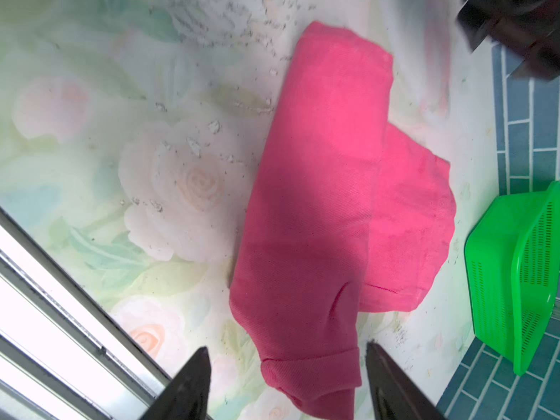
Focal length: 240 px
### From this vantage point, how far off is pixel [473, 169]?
0.502 meters

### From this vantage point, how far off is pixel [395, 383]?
0.070 meters

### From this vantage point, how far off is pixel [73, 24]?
0.157 meters

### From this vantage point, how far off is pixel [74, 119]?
0.162 meters

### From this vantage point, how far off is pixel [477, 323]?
0.572 meters

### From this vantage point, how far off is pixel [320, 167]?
0.209 meters

